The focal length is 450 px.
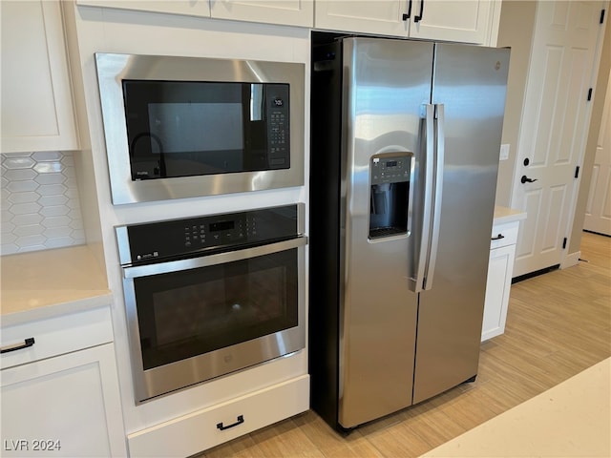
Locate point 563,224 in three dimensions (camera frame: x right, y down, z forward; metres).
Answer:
(2.40, -0.04, 4.16)

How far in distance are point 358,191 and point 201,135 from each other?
651 mm

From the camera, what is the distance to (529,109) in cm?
351

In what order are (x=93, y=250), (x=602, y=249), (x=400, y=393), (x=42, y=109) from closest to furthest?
(x=42, y=109) → (x=93, y=250) → (x=400, y=393) → (x=602, y=249)

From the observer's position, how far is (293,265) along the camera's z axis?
192 centimetres

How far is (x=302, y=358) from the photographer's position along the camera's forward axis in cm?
210

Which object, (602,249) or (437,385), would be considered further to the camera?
(602,249)

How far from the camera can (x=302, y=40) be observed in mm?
1714

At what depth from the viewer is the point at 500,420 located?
35.5 inches

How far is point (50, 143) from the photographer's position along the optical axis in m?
1.57

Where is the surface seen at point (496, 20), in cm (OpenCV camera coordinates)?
(93, -101, 218)

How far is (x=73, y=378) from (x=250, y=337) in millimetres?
666

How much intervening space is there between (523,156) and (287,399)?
9.09ft

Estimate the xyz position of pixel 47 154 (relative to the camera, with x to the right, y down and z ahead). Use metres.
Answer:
(-1.09, -0.32, 1.90)

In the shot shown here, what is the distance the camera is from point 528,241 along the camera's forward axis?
154 inches

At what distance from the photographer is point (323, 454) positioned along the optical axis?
2031 mm

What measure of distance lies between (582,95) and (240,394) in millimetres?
3731

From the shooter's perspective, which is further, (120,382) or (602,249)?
(602,249)

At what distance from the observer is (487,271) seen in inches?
92.0

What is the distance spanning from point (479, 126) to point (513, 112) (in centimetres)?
172

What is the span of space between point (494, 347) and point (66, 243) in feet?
8.45

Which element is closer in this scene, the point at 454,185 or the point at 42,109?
the point at 42,109

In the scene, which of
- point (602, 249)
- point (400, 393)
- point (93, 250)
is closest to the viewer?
point (93, 250)
